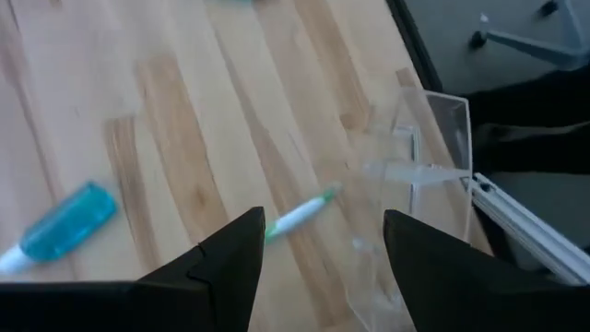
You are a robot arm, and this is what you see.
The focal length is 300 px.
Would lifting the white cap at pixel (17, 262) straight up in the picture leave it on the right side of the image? no
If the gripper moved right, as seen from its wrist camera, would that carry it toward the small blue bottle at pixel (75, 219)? no
